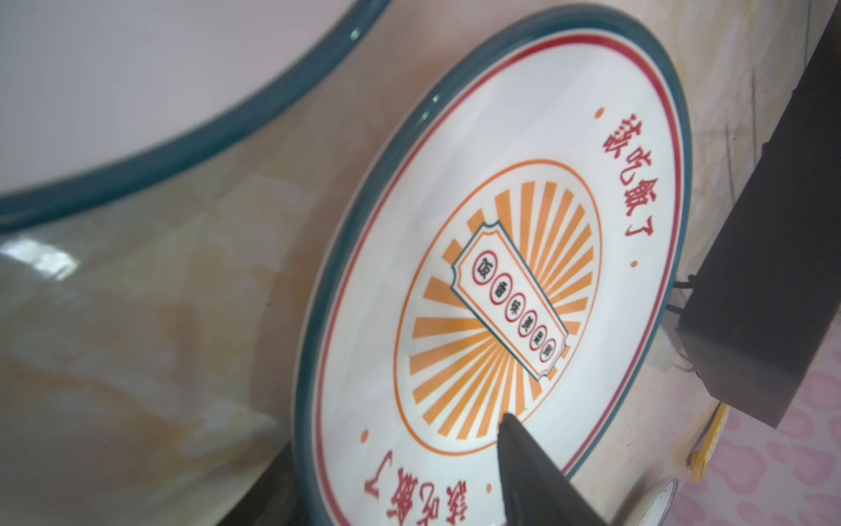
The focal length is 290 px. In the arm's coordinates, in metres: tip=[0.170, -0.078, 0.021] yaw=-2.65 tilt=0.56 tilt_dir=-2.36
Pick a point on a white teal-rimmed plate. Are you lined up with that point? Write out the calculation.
White teal-rimmed plate: at (492, 293)
Where the gripper would land: (396, 416)
Gap right in the image ~ 0.043 m
Gap up in the image ~ 0.032 m
Image right, in the arm's axes = (cos(yaw), sin(yaw)) = (cos(-2.65), sin(-2.65)) = (-0.882, -0.472)
Image up, in the arm's axes = (-sin(yaw), cos(yaw)) = (0.472, -0.882)
Move = gap right * image right + gap up * image up = 0.043 * (-0.882, -0.472) + 0.032 * (0.472, -0.882) = (-0.023, -0.049) m
Goal = tip + move = (0.170, -0.078) + (-0.023, -0.049) = (0.147, -0.127) m
Distance to move = sqrt((-0.023)**2 + (-0.049)**2) = 0.054 m
Lined up (within 0.02 m)? 0.054 >= 0.02, so no
